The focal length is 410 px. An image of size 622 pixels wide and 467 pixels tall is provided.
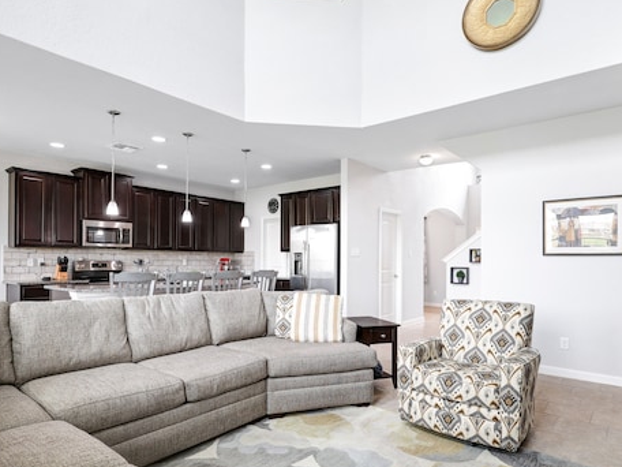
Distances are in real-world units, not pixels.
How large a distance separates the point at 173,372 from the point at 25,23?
2.45 metres

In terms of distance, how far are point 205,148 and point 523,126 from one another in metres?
3.75

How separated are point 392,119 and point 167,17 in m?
2.25

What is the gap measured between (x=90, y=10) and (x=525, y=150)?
423cm

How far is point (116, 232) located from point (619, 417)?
21.2ft

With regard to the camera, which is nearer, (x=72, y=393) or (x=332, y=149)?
(x=72, y=393)

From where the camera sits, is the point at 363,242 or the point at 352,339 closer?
the point at 352,339

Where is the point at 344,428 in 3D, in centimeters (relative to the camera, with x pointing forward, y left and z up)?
(272, -22, -132)

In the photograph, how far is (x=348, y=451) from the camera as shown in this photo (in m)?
2.39

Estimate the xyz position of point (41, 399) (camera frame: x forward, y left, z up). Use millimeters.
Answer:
(1970, 1332, -821)

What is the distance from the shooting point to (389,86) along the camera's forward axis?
4254mm

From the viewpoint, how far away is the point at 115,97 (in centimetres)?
366

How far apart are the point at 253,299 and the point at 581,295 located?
10.6 ft

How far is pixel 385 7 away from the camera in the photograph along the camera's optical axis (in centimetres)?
433

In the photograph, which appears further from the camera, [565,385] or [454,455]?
[565,385]

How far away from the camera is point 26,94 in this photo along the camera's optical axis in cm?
362

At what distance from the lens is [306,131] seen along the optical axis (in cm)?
462

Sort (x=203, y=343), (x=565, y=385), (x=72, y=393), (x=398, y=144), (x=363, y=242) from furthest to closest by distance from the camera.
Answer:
(x=363, y=242) > (x=398, y=144) > (x=565, y=385) > (x=203, y=343) > (x=72, y=393)

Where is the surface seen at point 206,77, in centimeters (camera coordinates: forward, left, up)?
(390, 98, 145)

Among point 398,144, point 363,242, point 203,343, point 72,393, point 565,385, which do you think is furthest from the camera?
point 363,242

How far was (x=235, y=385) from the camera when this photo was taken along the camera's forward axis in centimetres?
261

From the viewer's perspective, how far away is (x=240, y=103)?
4.20 m
